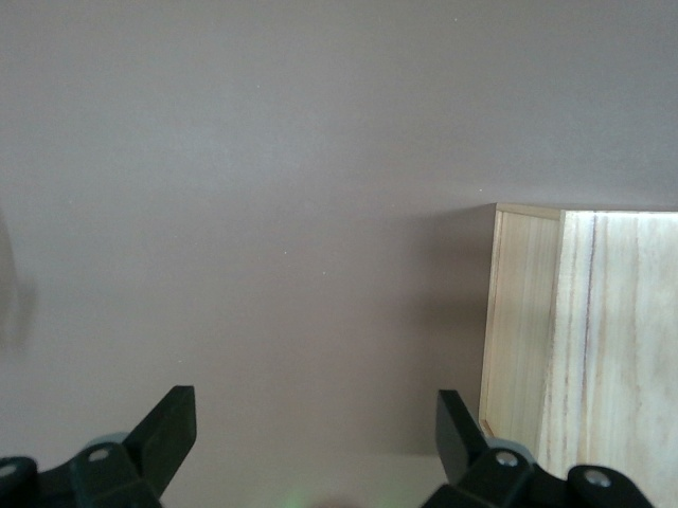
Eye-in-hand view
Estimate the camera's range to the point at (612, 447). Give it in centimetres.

The range from the camera to the point at (612, 447) is 42.1 centimetres.

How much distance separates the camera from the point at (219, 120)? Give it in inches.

The point at (219, 120) lies at roughly 23.6 inches from the camera.

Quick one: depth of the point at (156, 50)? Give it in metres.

Along the camera's viewing axis, the point at (156, 50) is 0.588 metres out.

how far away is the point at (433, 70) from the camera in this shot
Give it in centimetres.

The distance from the camera to the point at (433, 70) is 57.2 centimetres.

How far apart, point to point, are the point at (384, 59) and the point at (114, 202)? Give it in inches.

The point at (114, 202) lies at a distance from the point at (384, 59) of about 17.9 inches.

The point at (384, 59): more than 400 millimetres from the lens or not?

yep

